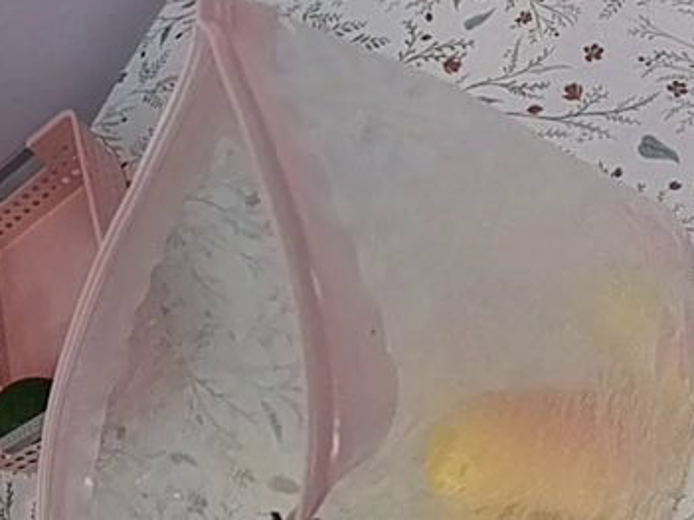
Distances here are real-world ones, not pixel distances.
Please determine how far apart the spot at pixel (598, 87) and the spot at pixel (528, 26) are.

around 0.087 meters

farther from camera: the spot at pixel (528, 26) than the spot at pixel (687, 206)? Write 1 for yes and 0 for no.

1

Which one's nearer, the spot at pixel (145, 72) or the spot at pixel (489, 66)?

the spot at pixel (489, 66)

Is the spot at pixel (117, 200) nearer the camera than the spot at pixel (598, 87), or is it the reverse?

the spot at pixel (598, 87)

